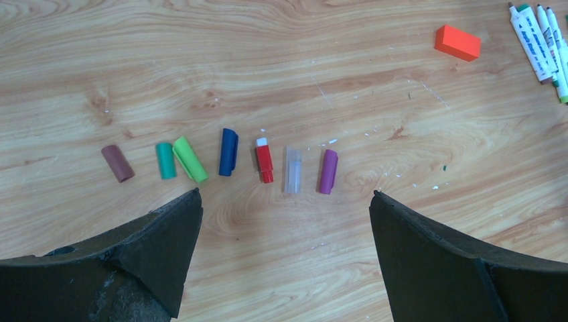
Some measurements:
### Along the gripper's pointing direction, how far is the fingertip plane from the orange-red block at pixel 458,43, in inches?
9.0 inches

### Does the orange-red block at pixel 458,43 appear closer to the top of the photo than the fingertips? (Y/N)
Y

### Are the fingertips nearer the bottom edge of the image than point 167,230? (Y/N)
N

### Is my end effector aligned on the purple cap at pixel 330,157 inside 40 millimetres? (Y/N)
N

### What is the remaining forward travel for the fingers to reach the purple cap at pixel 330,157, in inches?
3.9 inches

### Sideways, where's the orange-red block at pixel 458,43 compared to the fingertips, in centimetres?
19.2 centimetres right

